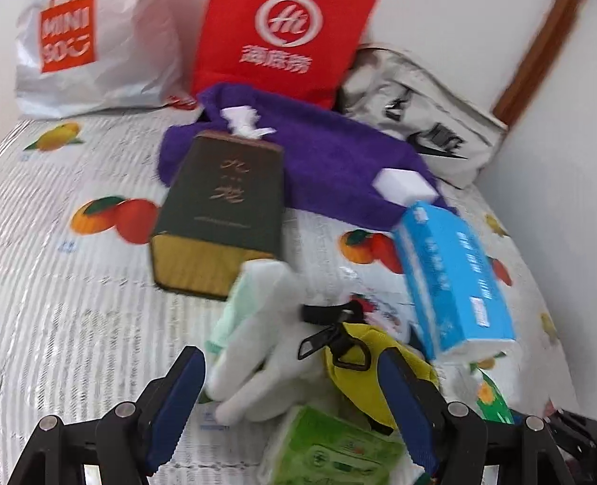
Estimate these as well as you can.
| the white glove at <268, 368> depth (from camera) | 145 mm. |
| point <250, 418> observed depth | 142 mm. |
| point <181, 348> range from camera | 165 mm. |
